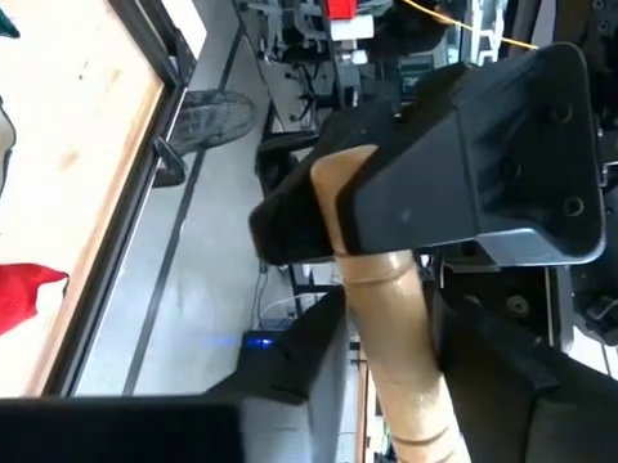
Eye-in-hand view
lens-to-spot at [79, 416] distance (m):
0.036
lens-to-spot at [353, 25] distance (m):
2.229
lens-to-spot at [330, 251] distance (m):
0.089
